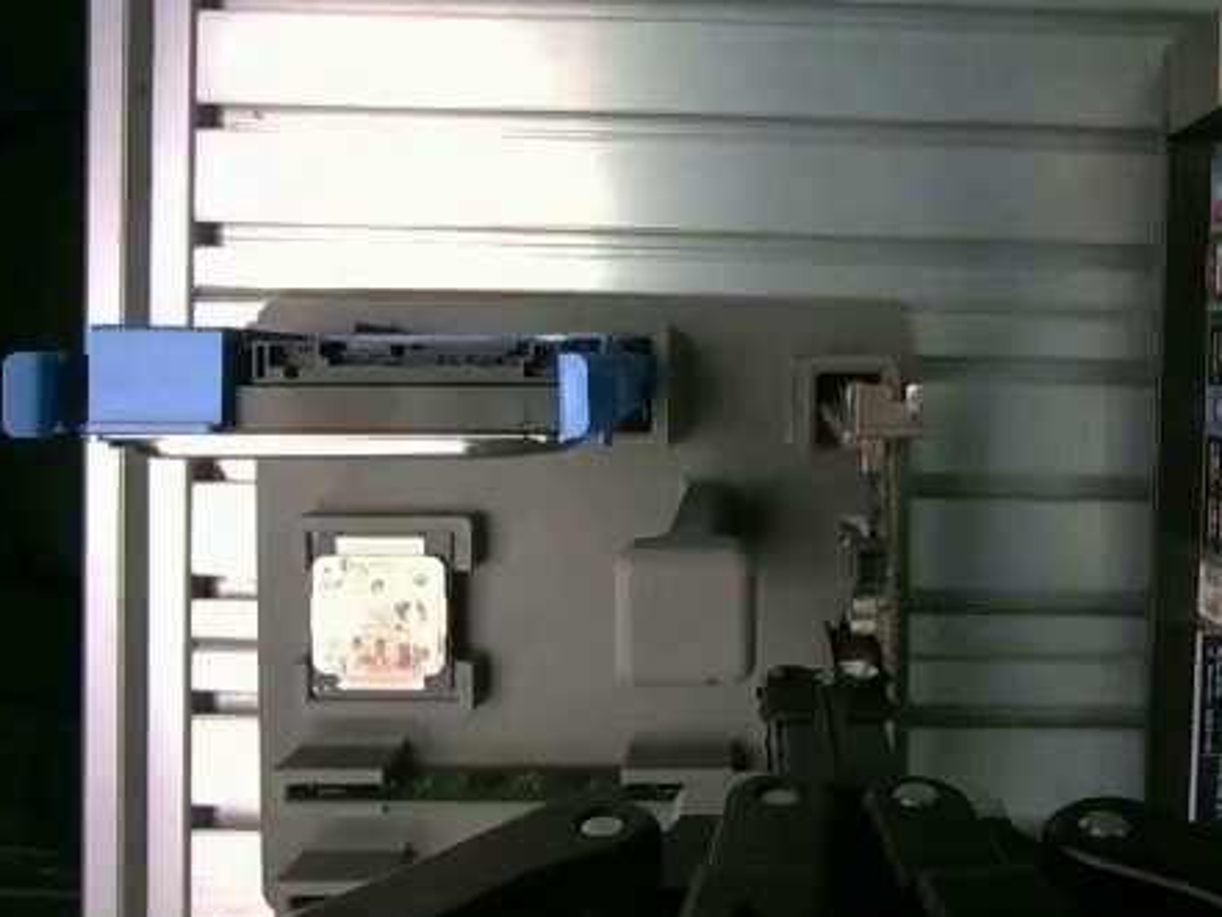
Is the processor chip small enough across to fit a 3 cm opening? Answer yes or no. Answer: no
